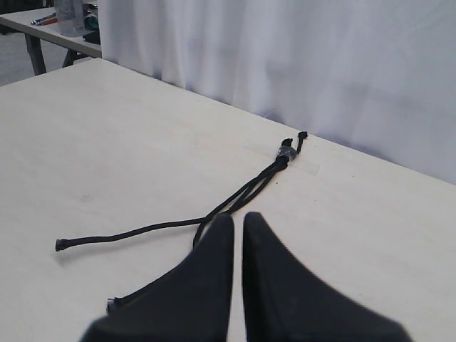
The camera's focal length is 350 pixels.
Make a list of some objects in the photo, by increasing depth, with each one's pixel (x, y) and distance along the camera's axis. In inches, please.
black cable: [251, 189]; 21.3 in
white curtain: [377, 78]; 23.9 in
clear plastic container: [69, 13]; 41.6 in

